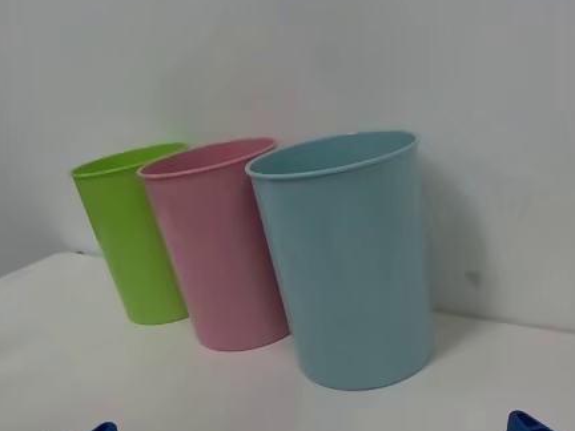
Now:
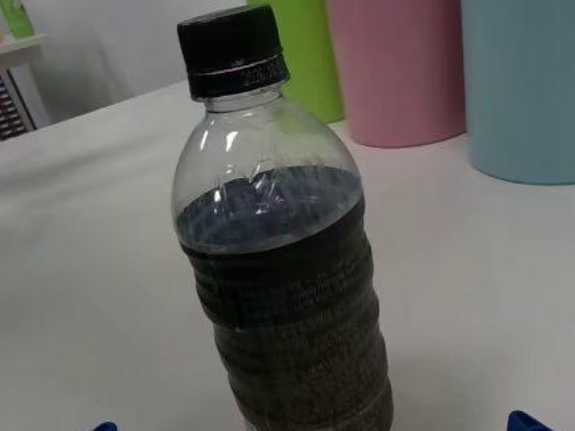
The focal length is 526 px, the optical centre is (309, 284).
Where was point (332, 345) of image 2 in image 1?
out of view
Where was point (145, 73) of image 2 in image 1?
out of view
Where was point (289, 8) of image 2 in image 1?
[129, 232]
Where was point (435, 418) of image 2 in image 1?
out of view
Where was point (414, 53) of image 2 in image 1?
[240, 279]
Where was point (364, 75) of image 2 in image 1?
[200, 295]
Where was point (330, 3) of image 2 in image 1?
[164, 238]
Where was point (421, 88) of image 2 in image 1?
[250, 304]
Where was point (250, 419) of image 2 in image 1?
out of view
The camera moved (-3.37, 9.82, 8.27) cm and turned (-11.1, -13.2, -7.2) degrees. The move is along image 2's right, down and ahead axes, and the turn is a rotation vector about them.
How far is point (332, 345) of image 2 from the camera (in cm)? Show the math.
In image 1: out of view, so can't triangulate
Depth by eye ~ 18.8 cm
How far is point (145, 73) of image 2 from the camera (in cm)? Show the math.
In image 1: out of view, so can't triangulate
Depth by eye ~ 136.3 cm
